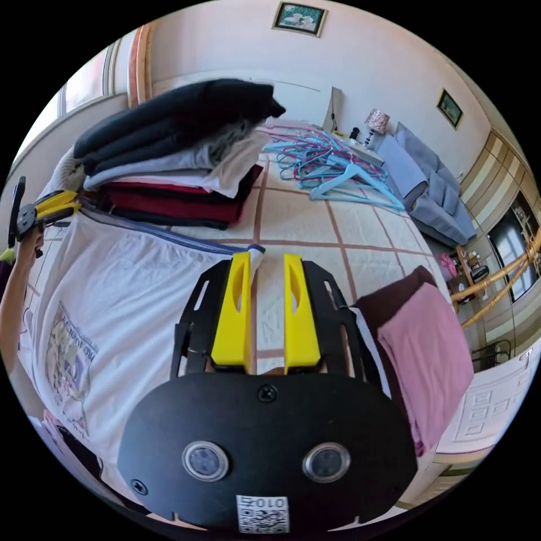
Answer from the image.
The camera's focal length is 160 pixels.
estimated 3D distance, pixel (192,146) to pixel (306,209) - 29.2 cm
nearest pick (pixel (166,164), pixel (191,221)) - pixel (166,164)
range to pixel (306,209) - 36.1 cm
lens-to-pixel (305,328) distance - 7.1 cm
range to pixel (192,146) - 12.7 cm
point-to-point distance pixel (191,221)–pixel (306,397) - 29.8 cm
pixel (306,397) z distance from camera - 4.4 cm
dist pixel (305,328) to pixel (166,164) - 22.4 cm
